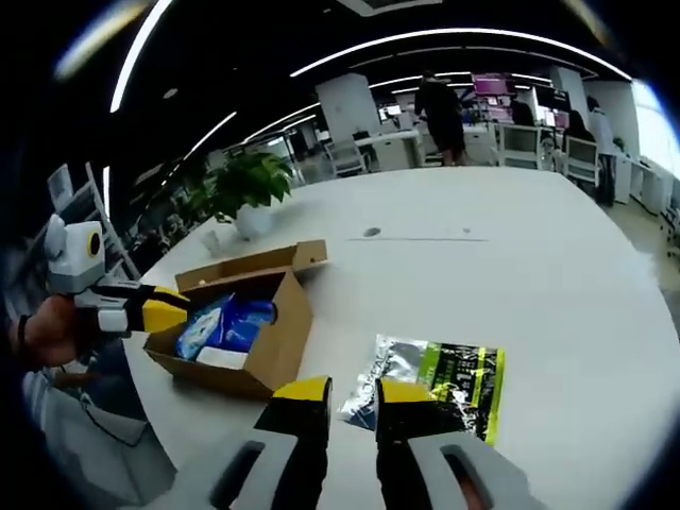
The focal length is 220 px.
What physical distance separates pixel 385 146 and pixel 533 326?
10.166ft

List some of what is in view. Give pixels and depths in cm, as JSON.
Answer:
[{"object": "green-and-silver pouch", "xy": [436, 380], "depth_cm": 20.7}]

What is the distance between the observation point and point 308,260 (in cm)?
35.4

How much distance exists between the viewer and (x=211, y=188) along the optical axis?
524 mm

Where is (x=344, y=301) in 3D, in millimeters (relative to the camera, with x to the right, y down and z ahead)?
(-9, 46, 356)

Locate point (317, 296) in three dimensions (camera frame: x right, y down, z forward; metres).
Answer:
(-0.057, 0.042, 0.383)

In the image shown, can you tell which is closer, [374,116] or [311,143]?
[374,116]

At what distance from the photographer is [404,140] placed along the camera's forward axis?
2.658m

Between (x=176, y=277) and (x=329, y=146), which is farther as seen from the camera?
(x=329, y=146)

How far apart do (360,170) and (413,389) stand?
337.2 cm

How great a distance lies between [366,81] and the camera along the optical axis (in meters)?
4.118

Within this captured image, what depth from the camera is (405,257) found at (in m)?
0.402

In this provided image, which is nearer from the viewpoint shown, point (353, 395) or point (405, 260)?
point (353, 395)

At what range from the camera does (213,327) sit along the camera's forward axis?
0.301 meters

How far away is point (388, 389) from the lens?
89 millimetres

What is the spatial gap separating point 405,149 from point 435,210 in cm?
273.7

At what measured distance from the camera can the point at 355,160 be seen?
9.879 ft

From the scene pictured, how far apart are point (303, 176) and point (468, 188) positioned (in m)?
4.802
